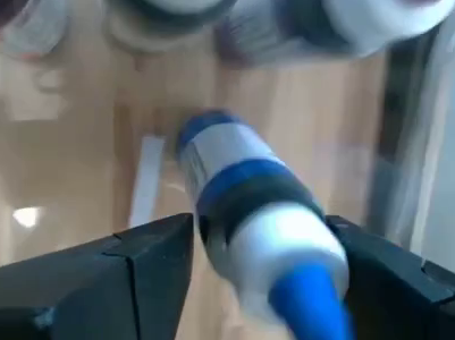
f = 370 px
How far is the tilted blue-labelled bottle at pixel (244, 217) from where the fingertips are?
1.1 in
